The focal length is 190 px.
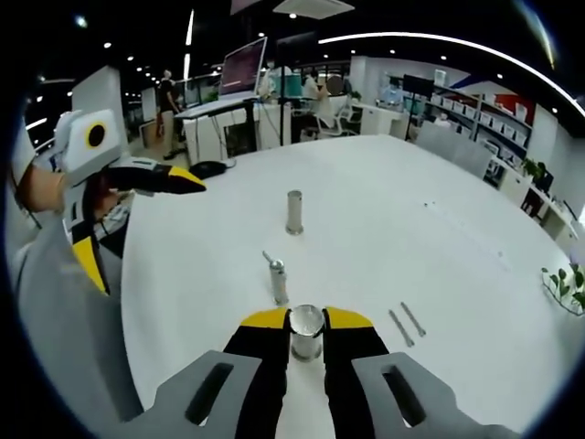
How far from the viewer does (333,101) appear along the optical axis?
76.85 inches

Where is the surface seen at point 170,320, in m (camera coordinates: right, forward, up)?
(-0.153, 0.168, -0.113)

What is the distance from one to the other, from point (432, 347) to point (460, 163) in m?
0.954

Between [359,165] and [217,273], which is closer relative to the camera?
[217,273]

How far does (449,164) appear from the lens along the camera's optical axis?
66.9 cm

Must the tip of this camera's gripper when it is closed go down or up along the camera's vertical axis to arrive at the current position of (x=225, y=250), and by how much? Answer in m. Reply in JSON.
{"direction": "up", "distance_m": 0.024}

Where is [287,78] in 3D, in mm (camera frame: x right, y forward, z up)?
(-135, 1492, 1410)

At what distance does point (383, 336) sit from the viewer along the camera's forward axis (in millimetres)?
168

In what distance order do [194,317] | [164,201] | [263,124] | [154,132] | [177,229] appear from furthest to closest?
[154,132] → [263,124] → [164,201] → [177,229] → [194,317]

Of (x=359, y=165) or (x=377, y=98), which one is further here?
(x=377, y=98)

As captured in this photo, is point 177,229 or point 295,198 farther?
point 177,229

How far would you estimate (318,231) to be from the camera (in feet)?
0.976

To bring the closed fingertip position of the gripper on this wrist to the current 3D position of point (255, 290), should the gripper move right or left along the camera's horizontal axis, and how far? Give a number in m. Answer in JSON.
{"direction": "left", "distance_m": 0.058}

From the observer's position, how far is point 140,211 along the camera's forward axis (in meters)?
0.333

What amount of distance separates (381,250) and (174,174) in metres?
0.289

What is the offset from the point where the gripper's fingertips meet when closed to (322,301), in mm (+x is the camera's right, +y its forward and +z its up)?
(19, 80, -25)

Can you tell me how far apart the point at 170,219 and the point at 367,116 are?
3596 millimetres

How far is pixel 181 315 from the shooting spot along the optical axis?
0.575 ft

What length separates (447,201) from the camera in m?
0.393

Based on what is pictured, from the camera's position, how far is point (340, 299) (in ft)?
0.680

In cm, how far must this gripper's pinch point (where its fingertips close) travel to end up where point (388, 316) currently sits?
12.0

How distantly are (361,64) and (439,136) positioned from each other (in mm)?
5471

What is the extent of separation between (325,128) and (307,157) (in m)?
1.942

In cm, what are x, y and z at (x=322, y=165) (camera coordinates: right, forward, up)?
(5.6, 50.7, 15.9)

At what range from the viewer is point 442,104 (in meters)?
3.259

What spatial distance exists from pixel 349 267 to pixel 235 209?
222 millimetres

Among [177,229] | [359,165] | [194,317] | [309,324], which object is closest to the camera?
[309,324]
